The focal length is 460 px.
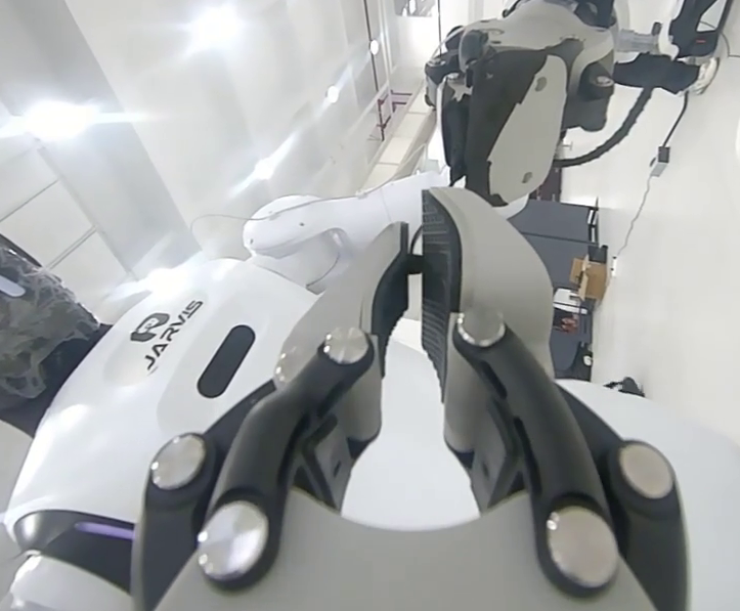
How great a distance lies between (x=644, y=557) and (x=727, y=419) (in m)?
2.517

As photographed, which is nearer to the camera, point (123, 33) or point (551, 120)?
point (551, 120)

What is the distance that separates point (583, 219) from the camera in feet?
16.882

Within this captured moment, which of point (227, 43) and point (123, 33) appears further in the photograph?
point (227, 43)

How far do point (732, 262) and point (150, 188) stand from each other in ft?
16.630

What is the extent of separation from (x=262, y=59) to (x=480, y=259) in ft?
20.485

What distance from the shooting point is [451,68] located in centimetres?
19.8

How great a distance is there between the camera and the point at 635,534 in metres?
0.065

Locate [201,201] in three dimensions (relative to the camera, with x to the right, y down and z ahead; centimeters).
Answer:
(-193.2, -125.6, 532.9)

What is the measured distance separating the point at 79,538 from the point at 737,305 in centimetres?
239.7

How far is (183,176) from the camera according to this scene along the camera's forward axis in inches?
199.43

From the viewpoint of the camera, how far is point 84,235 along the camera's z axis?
14.632 feet

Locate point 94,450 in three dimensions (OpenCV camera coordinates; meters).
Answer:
(-0.211, 0.105, 0.406)

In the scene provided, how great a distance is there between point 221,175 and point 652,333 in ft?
15.552

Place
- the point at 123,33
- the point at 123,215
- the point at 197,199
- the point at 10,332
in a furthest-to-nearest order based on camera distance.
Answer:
the point at 197,199 > the point at 123,215 > the point at 123,33 > the point at 10,332

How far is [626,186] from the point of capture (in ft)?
13.023

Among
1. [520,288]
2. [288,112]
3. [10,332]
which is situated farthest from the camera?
[288,112]

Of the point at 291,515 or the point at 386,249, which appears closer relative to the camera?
the point at 291,515

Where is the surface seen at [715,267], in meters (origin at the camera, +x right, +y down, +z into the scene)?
(1.745, -0.193, 2.138)

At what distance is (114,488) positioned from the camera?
0.399 metres

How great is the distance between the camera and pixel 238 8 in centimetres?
488.4

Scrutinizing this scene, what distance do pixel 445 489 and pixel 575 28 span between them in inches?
13.25

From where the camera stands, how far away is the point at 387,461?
1.300 ft
